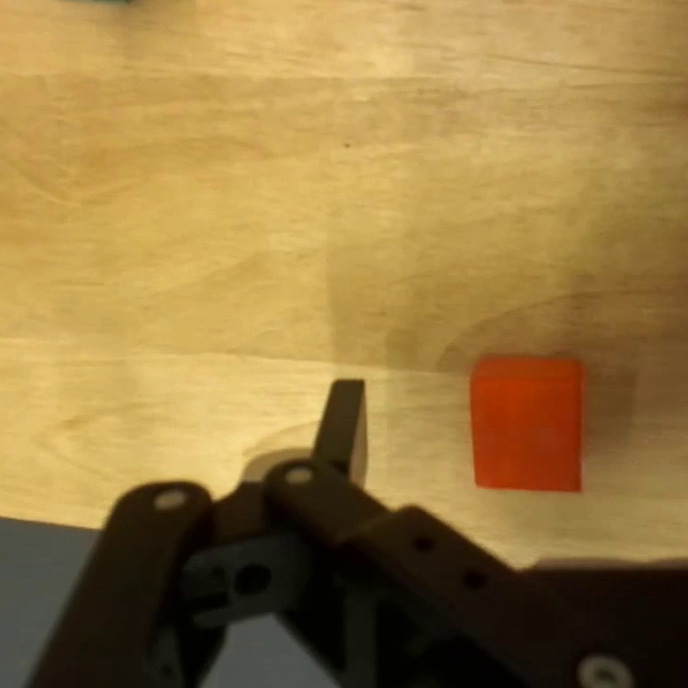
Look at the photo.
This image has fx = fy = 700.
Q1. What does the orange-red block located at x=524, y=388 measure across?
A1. About 0.03 m

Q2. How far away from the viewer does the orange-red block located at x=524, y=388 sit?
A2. About 0.17 m

